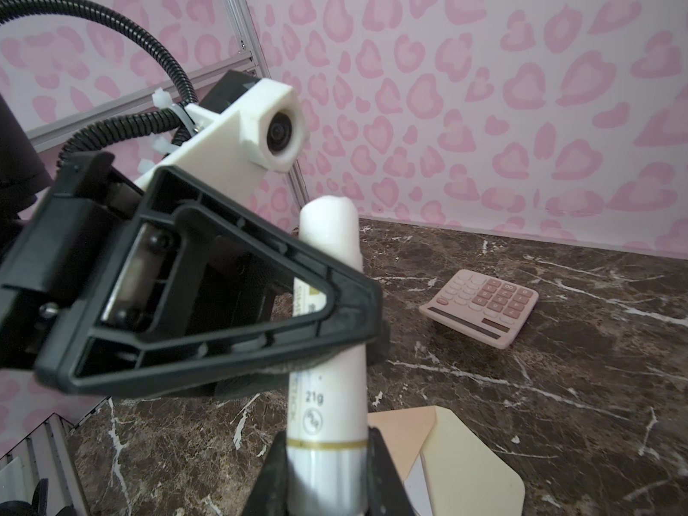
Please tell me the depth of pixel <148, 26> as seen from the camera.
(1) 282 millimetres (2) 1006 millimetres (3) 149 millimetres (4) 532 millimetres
(4) 532 millimetres
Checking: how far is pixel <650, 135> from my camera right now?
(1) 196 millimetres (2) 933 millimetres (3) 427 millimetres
(3) 427 millimetres
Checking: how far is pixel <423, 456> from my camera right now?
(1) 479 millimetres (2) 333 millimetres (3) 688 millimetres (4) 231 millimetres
(2) 333 millimetres
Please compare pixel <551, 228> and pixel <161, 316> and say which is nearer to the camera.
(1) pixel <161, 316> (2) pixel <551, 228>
(1) pixel <161, 316>
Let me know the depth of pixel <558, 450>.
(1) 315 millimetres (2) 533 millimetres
(1) 315 millimetres
